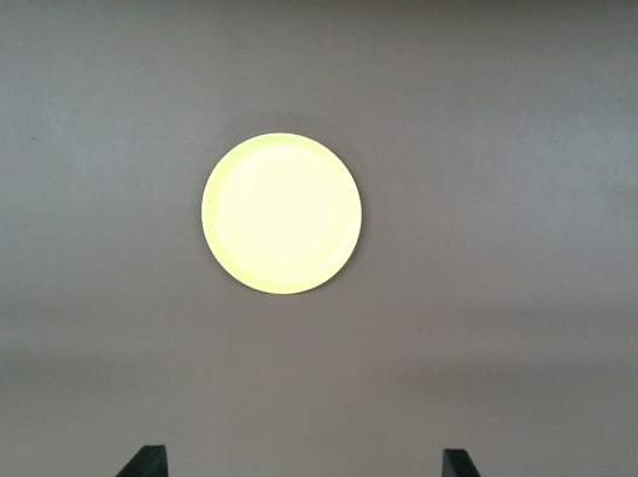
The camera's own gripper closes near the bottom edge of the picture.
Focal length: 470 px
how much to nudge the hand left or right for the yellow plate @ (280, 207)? Left by 2.2 inches.
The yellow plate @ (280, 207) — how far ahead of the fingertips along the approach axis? Roughly 16.0 inches.
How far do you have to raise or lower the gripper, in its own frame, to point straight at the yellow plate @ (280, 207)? Up by 4.4 inches.
